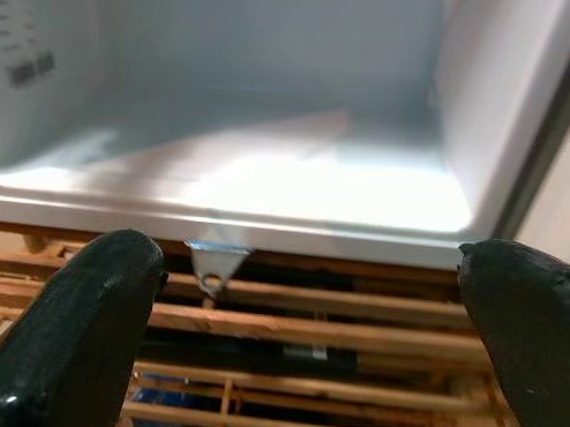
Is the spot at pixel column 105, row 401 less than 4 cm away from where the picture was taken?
no
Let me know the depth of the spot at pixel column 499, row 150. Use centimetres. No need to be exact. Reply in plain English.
The spot at pixel column 499, row 150 is at a depth of 29 cm.
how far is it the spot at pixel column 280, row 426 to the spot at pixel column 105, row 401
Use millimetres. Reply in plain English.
The vector from the spot at pixel column 280, row 426 to the spot at pixel column 105, row 401 has a length of 395 mm.
